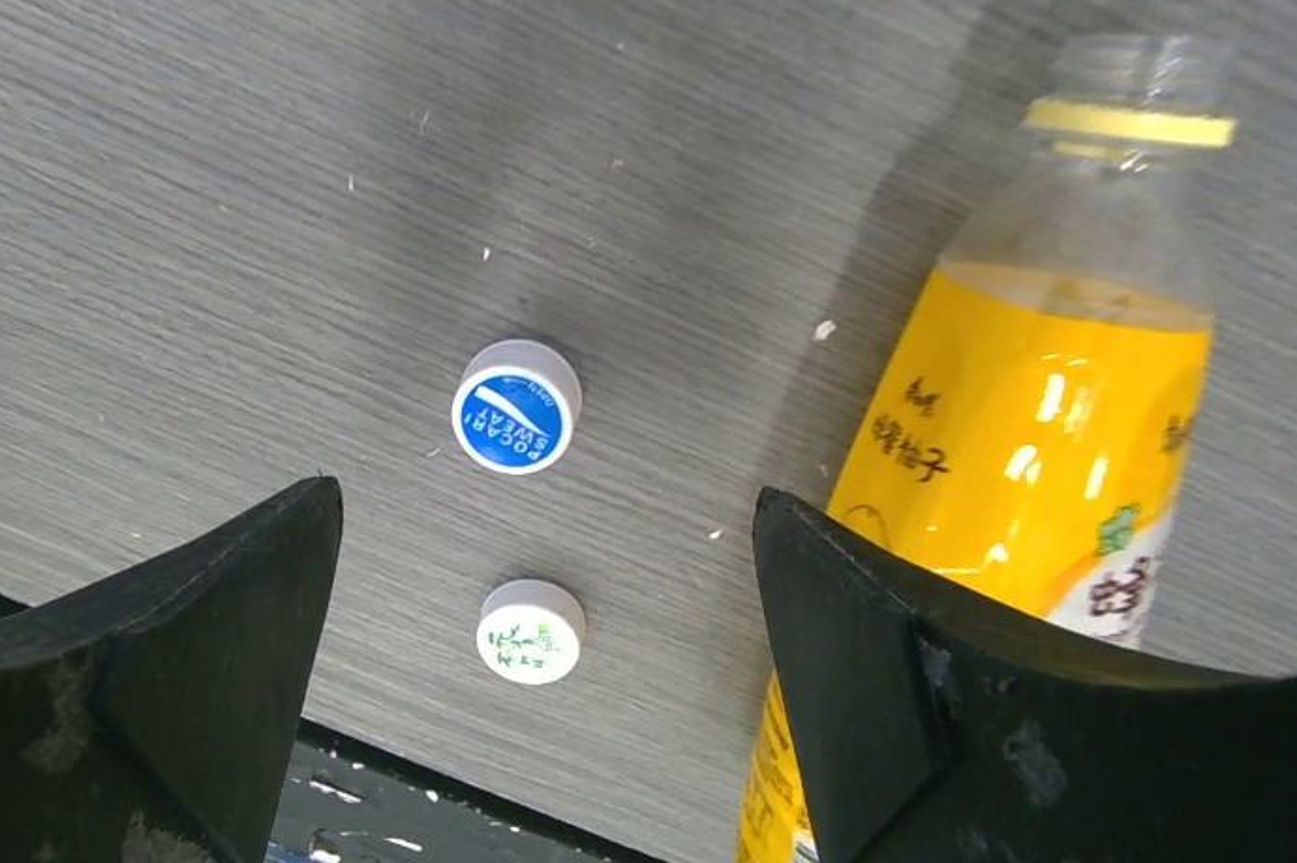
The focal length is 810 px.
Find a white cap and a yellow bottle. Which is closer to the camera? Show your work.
White cap: pixel (534, 623), depth ~ 22.3 cm
Yellow bottle: pixel (1020, 445), depth ~ 14.2 cm
Compare the depths: 14.2 < 22.3
Closer to the camera: yellow bottle
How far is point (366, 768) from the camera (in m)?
0.276
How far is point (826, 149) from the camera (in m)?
0.171
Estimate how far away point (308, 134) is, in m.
0.182
